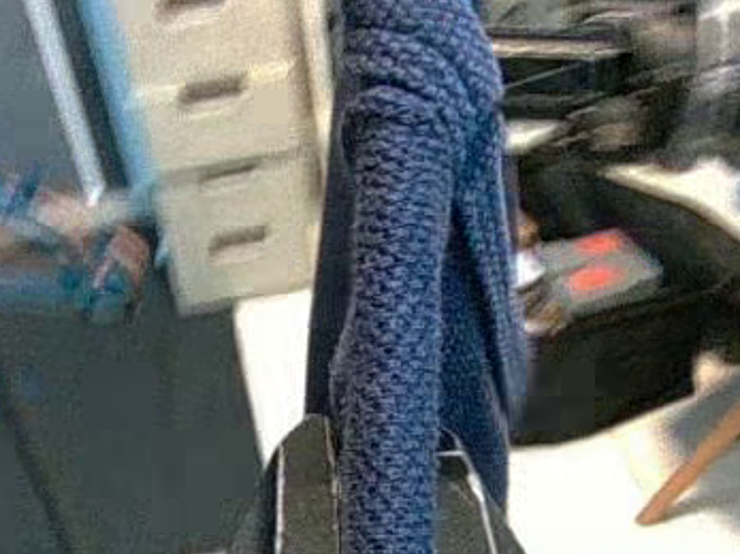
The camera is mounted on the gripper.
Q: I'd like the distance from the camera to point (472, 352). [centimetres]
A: roughly 10.7 centimetres
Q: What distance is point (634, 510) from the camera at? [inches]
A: roughly 46.0 inches
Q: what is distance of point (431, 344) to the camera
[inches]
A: roughly 3.1 inches
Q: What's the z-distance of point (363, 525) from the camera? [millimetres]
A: roughly 72 millimetres
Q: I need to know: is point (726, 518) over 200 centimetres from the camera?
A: no
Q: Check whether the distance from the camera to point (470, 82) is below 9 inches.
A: yes
